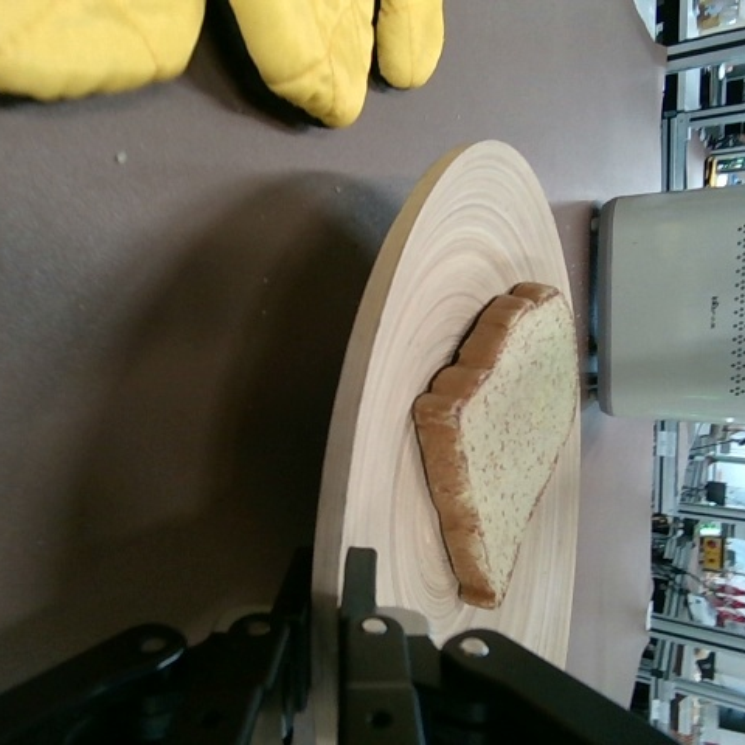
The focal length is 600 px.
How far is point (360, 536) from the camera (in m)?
0.170
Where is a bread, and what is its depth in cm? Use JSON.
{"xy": [494, 418], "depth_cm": 24.0}
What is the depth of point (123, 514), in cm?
15.8
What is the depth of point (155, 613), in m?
0.168
